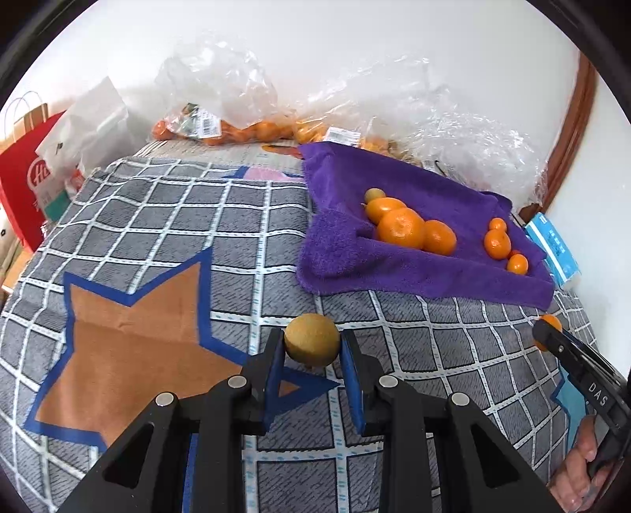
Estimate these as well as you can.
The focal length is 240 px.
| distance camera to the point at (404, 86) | 29.9 cm. |
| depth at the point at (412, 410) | 6.0 cm. |
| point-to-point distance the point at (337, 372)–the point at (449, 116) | 44.3 cm. |
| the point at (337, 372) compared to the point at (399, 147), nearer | The point at (337, 372). |
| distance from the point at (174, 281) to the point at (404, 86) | 43.9 cm. |
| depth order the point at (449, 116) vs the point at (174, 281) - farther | The point at (449, 116). |
